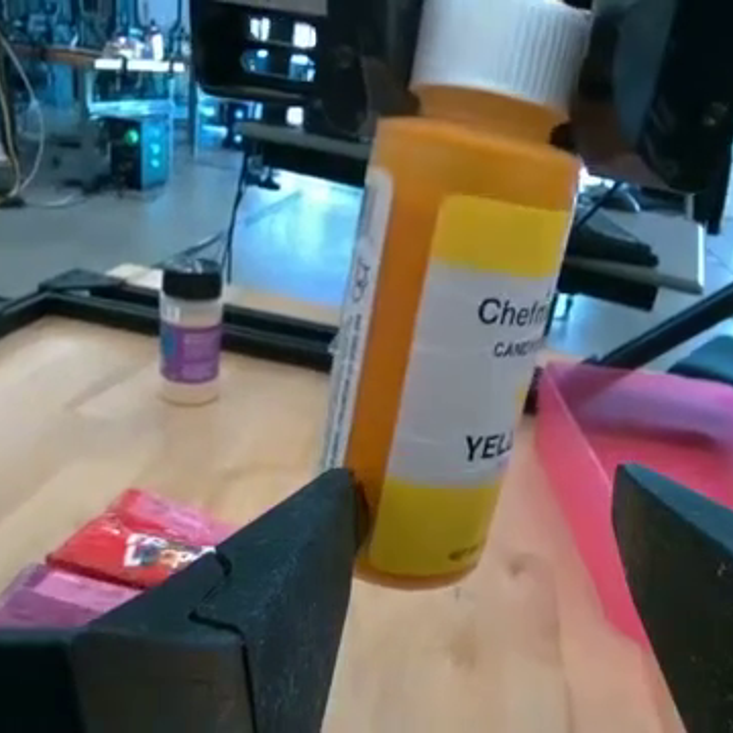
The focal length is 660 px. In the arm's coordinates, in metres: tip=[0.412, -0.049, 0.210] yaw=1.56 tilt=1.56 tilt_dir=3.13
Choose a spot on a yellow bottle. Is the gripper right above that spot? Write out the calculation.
Yellow bottle: at (444, 336)
Spot straight below the gripper: (480, 488)
Gap right in the image ≈ -0.012 m
Gap up in the image ≈ -0.005 m (as if seen from straight overhead; perspective puts the point's pixel above the landing spot)
Image right, in the arm's axes = (cos(yaw), sin(yaw)) = (cos(1.56), sin(1.56)) = (0.011, 1.000)
Image up, in the arm's axes = (-sin(yaw), cos(yaw)) = (-1.000, 0.011)
Move = gap right × image right + gap up × image up = -0.012 × (0.011, 1.000) + (-0.005) × (-1.000, 0.011) = (0.005, -0.012) m
New position = tip + move = (0.412, -0.049) + (0.005, -0.012) = (0.417, -0.061) m
Length of the move = √(0.005² + (-0.012)²) = 0.013 m
Lined up (within 0.02 m)? 0.013 < 0.02, so yes
